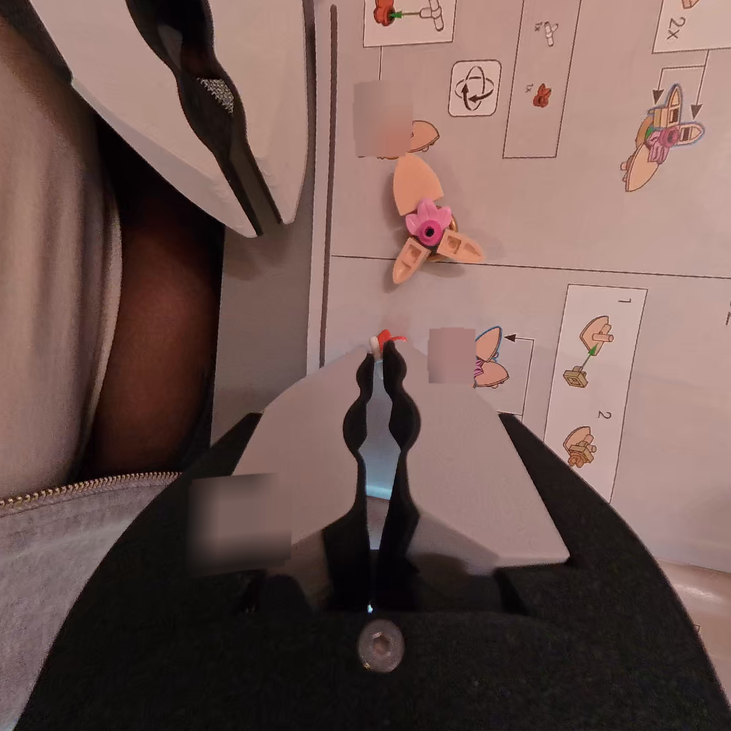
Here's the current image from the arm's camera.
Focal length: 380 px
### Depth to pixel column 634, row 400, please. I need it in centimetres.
12.8 cm.

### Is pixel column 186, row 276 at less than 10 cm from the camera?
No.

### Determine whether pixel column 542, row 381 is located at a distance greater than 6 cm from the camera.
Yes.

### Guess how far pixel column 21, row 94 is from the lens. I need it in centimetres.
14.6 cm.

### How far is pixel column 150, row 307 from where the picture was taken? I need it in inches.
7.7 in.

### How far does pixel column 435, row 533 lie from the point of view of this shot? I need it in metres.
0.066 m.

